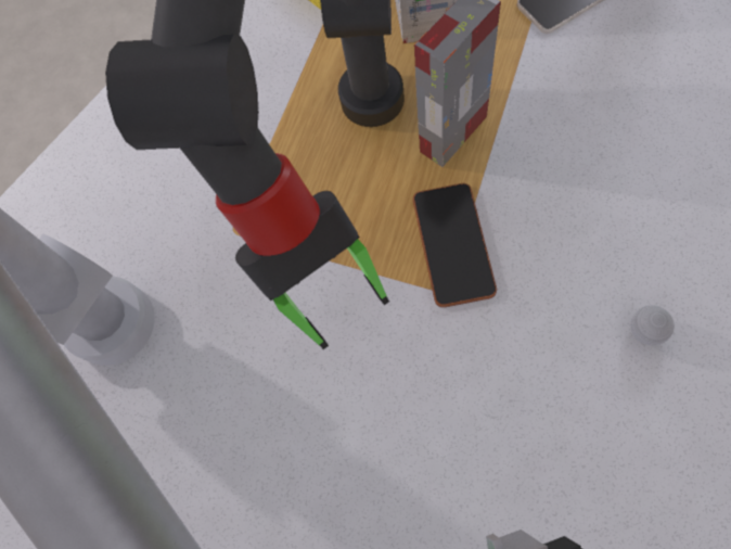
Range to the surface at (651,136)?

Roughly 0.746 metres

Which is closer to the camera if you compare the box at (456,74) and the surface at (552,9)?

The box at (456,74)

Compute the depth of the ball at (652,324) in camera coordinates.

Roughly 0.624 metres

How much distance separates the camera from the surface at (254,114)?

Roughly 0.392 metres

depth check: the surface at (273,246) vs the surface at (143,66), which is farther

The surface at (273,246)

